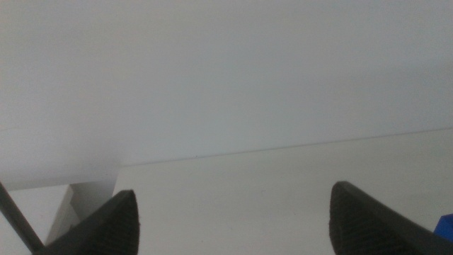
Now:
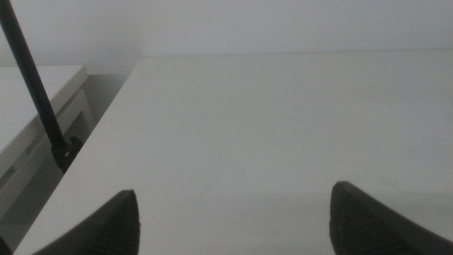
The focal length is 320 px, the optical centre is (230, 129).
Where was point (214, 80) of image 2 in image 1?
[190, 195]
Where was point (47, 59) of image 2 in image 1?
[32, 177]
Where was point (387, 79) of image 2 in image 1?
hidden
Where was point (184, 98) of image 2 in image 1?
[166, 223]
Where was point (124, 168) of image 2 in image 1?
out of view
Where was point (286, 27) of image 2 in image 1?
[247, 132]
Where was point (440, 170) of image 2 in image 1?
out of view
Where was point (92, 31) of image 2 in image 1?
[73, 151]
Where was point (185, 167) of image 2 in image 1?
out of view
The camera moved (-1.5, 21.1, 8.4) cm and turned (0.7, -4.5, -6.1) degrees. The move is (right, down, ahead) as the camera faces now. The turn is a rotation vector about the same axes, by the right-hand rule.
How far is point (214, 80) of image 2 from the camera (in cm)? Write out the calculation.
In image 1: (190, 195)
Lens distortion: small
With the camera's turn undone = (190, 195) rotated by (-0.7, 4.5, 6.1) degrees = (208, 195)
Parallax in y = 195 - 80 = 115 px
Pixels from centre = 195 - 129 = 66 px
Depth = (focal length * move down - pixels from centre * move ahead) / parallax = (320 * 21.1 - 66 * 8.4) / 115 = (6752 - 554.4) / 115 = 6197.6 / 115 = 53.9 cm
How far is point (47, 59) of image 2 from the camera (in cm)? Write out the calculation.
In image 1: (32, 177)
Lens distortion: small
With the camera's turn undone = (32, 177) rotated by (-0.7, 4.5, 6.1) degrees = (61, 160)
Parallax in y = 160 - 59 = 101 px
Pixels from centre = 160 - 129 = 31 px
Depth = (focal length * move down - pixels from centre * move ahead) / parallax = (320 * 21.1 - 31 * 8.4) / 101 = (6752 - 260.4) / 101 = 6491.6 / 101 = 64.3 cm
